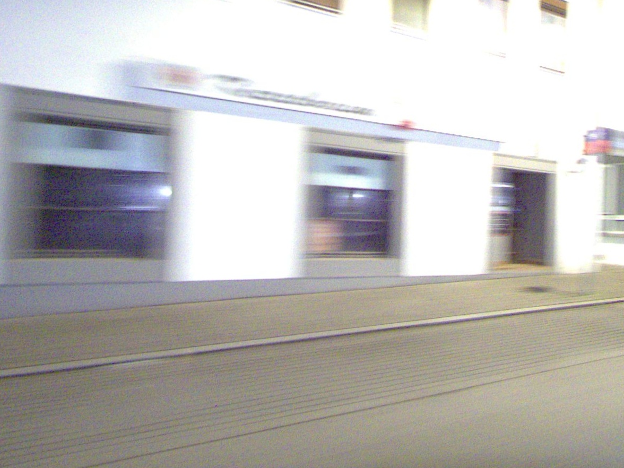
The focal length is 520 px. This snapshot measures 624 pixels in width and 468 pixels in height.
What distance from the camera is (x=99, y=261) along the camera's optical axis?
7.20m

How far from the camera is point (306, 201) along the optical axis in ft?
28.0

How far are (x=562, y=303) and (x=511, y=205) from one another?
3.88 metres

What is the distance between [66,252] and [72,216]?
1.58 ft

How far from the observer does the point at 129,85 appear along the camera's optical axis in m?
7.23

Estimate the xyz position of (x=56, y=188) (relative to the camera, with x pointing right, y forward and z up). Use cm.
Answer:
(-337, 717, 58)

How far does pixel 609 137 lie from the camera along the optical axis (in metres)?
12.0

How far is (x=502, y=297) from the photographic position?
8224mm

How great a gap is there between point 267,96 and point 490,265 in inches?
218

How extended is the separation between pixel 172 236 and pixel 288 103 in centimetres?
262

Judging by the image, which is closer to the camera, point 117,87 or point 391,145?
point 117,87

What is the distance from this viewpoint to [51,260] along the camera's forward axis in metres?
6.97

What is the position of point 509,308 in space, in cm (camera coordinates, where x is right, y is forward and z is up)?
(295, 767, -106)

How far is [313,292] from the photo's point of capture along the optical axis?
8.39 metres

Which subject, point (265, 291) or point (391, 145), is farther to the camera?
point (391, 145)

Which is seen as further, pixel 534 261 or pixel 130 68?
pixel 534 261

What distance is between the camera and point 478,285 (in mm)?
9113

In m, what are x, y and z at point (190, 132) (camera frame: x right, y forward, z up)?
(-1.74, 7.63, 1.41)

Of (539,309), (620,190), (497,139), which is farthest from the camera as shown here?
(620,190)

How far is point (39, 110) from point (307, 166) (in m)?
3.78

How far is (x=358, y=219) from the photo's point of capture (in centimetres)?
923

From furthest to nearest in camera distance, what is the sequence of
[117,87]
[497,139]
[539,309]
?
[497,139] > [539,309] > [117,87]

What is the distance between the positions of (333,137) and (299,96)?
2.95ft
